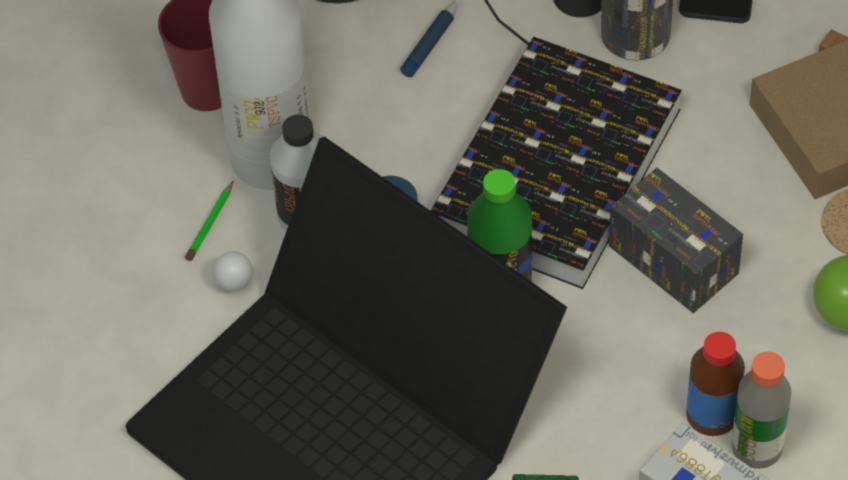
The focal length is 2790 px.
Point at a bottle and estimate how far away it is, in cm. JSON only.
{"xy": [762, 412], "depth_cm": 256.5}
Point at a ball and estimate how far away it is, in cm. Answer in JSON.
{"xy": [232, 271], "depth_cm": 275.1}
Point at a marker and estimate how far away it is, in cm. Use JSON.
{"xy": [429, 40], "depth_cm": 293.5}
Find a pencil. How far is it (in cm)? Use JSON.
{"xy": [208, 223], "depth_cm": 281.9}
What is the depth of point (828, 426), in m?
2.67
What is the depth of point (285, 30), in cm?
266.3
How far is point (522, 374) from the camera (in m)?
2.60
